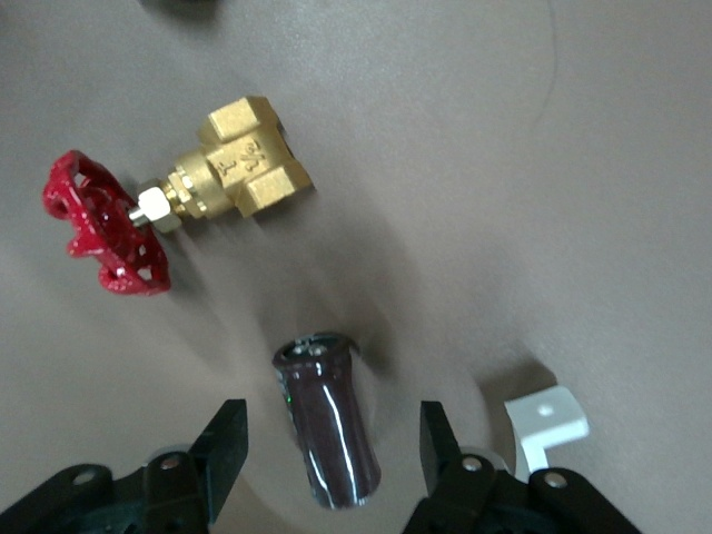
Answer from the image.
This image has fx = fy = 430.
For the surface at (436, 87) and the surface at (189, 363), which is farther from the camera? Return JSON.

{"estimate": "surface at (189, 363)"}

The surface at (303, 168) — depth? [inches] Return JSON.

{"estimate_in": 6}

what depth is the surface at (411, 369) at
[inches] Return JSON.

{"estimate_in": 7}

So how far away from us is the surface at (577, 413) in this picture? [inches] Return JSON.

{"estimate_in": 6}

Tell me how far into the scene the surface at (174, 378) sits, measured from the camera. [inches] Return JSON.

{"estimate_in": 7}

